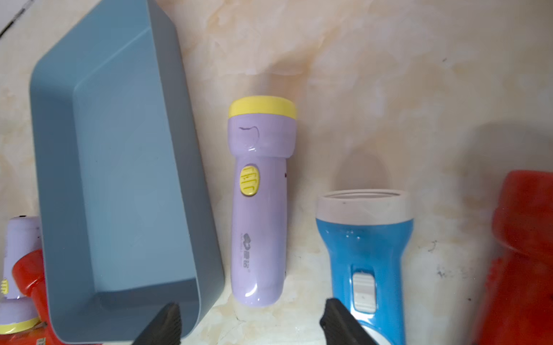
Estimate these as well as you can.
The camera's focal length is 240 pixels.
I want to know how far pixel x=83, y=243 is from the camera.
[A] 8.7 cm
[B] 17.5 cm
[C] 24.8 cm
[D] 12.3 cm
C

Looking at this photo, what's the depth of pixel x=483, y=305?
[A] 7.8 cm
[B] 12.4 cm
B

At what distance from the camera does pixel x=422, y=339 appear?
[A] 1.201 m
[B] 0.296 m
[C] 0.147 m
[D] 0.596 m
C

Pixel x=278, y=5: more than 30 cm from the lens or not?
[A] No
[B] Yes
A

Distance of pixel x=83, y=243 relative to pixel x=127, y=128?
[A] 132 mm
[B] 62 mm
A

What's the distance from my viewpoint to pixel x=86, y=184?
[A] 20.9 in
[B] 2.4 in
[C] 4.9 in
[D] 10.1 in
D

